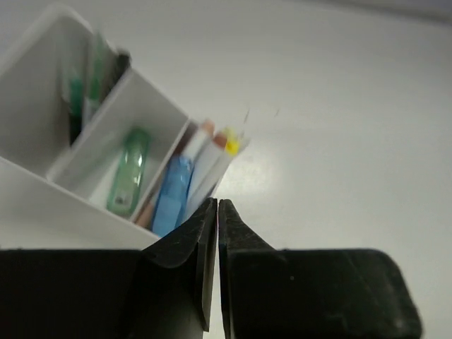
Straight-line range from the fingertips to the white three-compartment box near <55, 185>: 99 mm.
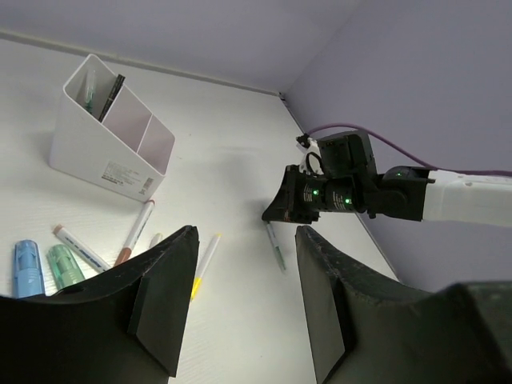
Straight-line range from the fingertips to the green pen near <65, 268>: 302 mm.
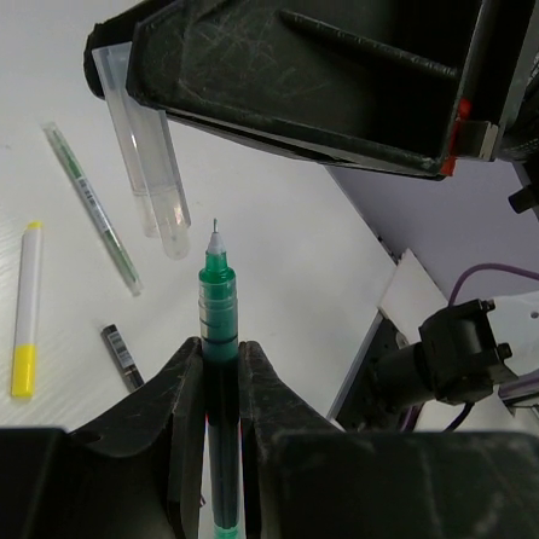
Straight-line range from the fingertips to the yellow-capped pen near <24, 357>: 187 mm.
